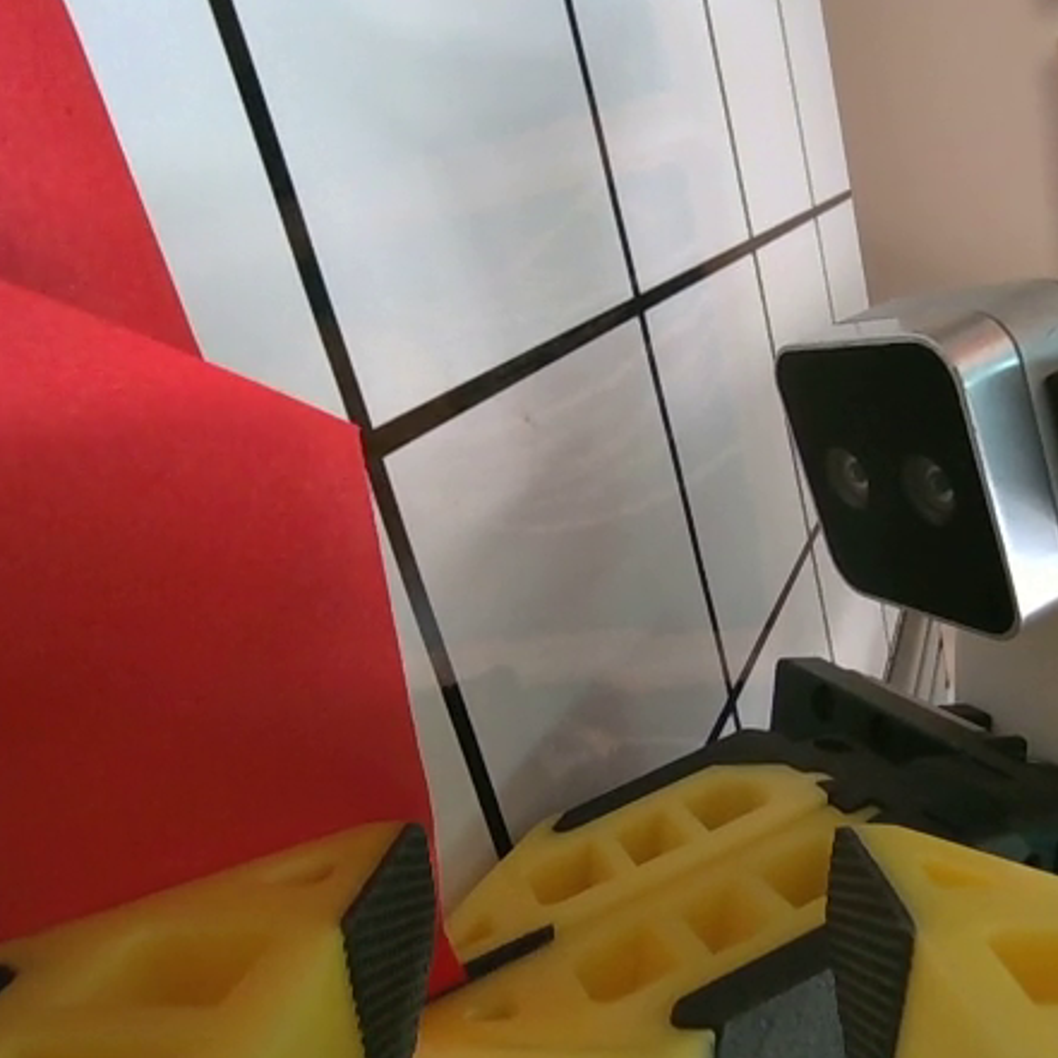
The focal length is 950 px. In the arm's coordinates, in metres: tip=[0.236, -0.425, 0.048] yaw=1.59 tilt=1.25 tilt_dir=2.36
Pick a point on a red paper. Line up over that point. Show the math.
Red paper: pixel (94, 660)
Going straight down, the gripper lands at: (325, 853)
Gap right in the picture ≈ -0.040 m
Gap up in the picture ≈ 0.018 m
Picture right, in the arm's axes = (cos(yaw), sin(yaw)) = (cos(1.59), sin(1.59)) = (-0.019, 1.000)
Picture up, in the arm's axes = (-sin(yaw), cos(yaw)) = (-1.000, -0.019)
Move = gap right · picture right + gap up · picture up = -0.040 · (-0.019, 1.000) + 0.018 · (-1.000, -0.019) = (-0.017, -0.040) m
Goal = tip + move = (0.236, -0.425) + (-0.017, -0.040) = (0.219, -0.465) m
Distance to move = √((-0.017)² + (-0.040)²) = 0.043 m
Already lined up (within 0.02 m)? 0.043 ≥ 0.02, so no
